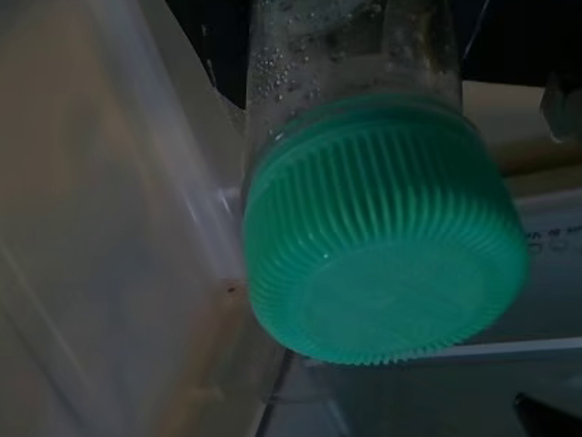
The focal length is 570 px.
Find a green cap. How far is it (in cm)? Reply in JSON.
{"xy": [386, 248], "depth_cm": 5.8}
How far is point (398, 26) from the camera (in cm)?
6.6
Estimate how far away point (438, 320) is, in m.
0.067
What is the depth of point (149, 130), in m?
0.411
